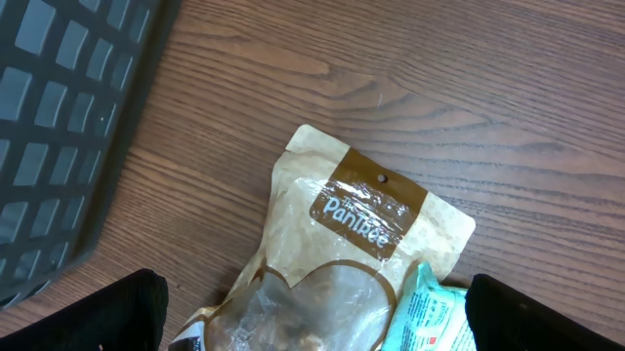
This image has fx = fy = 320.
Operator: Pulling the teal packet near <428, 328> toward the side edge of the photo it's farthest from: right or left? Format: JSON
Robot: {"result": "left"}
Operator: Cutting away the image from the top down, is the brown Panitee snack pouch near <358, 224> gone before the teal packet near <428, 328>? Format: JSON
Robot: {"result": "yes"}
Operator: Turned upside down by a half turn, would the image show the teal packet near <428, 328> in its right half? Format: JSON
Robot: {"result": "no"}
